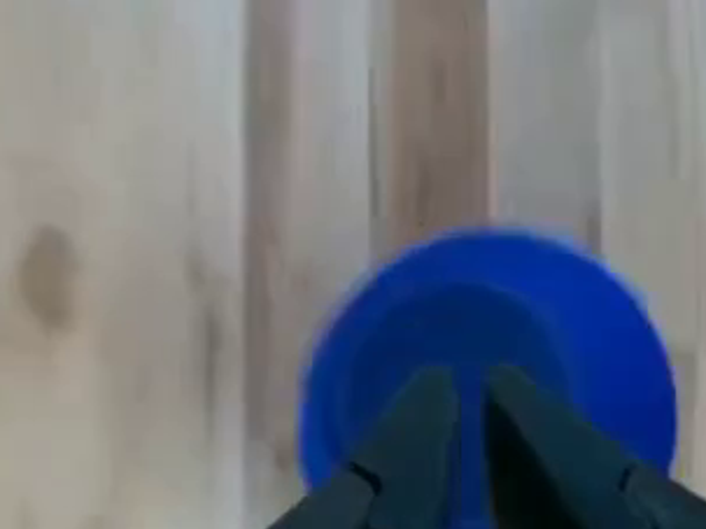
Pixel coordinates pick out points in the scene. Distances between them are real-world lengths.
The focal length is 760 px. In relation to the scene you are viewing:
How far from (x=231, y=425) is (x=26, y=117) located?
124mm

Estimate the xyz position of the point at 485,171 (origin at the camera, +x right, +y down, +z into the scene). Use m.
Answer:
(0.049, -0.034, 0.274)

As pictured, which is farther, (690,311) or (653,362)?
(690,311)

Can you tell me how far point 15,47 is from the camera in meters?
0.258

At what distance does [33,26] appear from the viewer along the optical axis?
0.259 metres

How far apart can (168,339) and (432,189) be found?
0.105 m

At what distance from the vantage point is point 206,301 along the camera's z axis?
0.860ft

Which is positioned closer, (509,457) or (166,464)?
(509,457)

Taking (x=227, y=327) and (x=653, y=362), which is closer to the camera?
(x=653, y=362)

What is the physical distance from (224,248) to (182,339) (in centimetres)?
3.4

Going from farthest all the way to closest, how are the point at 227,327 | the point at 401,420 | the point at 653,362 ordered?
the point at 227,327
the point at 653,362
the point at 401,420

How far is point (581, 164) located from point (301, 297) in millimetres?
114

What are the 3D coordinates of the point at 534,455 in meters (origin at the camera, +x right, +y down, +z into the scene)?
(0.019, 0.019, 0.076)

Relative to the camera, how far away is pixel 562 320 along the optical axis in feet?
0.791

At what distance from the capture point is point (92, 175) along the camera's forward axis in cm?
26.0

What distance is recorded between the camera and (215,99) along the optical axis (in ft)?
0.867

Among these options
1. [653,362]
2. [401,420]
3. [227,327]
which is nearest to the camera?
[401,420]

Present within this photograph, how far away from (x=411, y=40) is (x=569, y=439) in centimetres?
21.7

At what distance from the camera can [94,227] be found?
25.9cm

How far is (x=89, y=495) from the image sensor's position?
10.11 inches

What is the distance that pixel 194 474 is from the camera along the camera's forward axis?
260 millimetres

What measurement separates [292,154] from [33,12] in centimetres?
9.8

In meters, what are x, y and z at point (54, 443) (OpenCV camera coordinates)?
(-0.098, 0.059, 0.256)
